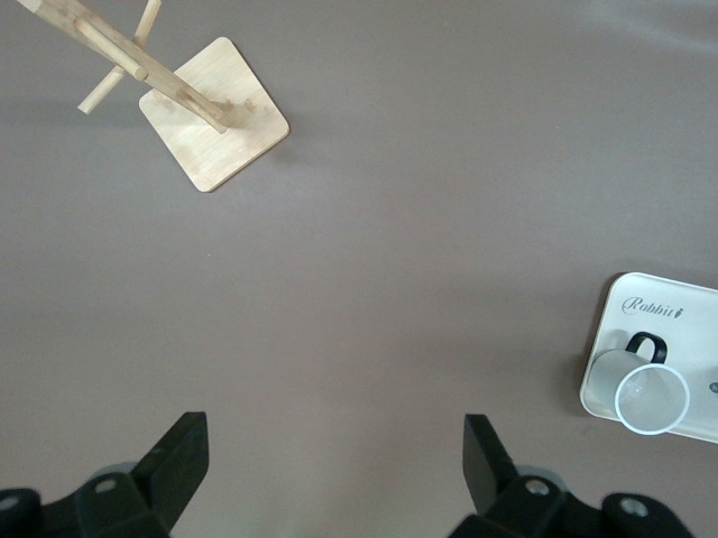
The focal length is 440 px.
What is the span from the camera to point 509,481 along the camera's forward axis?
112 mm

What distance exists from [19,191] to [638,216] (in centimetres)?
90.6

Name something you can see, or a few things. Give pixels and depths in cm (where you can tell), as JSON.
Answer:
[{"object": "cup", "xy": [645, 392], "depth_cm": 61.9}, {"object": "wooden rack", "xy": [208, 123]}, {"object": "tray", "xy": [656, 308], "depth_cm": 62.9}]

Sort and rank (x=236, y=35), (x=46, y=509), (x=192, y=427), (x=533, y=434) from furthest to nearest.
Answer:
(x=533, y=434), (x=236, y=35), (x=192, y=427), (x=46, y=509)

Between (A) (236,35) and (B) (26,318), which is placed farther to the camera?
(B) (26,318)

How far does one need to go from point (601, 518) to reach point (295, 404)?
60.2 cm

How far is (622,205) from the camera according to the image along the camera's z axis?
0.618 m

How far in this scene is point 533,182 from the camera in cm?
61.8

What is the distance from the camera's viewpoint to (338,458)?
66.9 cm

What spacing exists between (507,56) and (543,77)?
5.8 cm

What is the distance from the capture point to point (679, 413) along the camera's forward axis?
1.832 feet

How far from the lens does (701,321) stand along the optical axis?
0.629m

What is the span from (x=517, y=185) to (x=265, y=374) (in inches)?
18.29

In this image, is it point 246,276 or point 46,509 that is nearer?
point 46,509

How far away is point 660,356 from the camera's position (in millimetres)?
570

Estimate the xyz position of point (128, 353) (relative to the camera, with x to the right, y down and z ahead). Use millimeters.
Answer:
(-358, 122, 661)

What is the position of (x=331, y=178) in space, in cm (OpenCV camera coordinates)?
(-4.5, -13.7, 62.5)

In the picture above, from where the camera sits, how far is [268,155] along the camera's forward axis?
62.4 centimetres
